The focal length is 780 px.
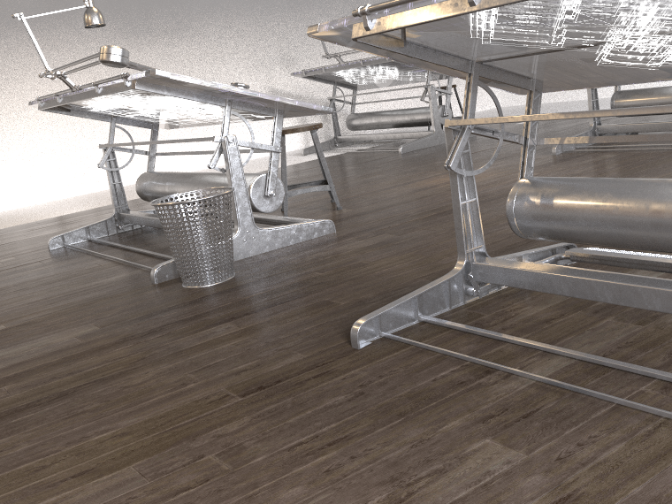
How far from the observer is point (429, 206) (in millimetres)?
4294

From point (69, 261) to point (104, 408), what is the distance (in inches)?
98.2

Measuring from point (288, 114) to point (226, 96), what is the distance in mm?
448

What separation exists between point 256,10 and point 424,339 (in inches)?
305

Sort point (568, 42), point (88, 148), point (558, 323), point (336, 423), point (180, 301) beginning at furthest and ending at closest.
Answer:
point (88, 148)
point (180, 301)
point (558, 323)
point (568, 42)
point (336, 423)

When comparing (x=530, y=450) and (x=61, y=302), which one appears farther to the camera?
(x=61, y=302)

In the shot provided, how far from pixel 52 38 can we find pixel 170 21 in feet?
4.23

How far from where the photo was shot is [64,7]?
315 inches

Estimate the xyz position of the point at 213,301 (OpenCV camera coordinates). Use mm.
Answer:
(-466, 190, 3009)

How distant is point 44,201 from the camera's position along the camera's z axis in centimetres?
807

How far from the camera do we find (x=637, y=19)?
68.2 inches

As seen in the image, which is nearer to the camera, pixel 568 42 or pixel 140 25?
pixel 568 42

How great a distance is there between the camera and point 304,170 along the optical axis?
717cm

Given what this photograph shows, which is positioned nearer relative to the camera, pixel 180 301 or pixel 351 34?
pixel 351 34

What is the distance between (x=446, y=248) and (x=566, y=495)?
77.9 inches

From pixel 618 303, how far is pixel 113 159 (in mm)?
3813

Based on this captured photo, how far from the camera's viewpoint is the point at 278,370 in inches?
85.4

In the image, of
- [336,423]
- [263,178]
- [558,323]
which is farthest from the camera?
[263,178]

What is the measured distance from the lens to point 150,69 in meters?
3.23

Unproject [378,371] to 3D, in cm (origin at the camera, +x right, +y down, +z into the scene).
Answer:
(11, 31, 203)

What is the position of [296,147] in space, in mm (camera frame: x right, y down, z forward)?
(-485, -1298, 9674)

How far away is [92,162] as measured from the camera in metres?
8.30

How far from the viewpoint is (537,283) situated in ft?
7.28
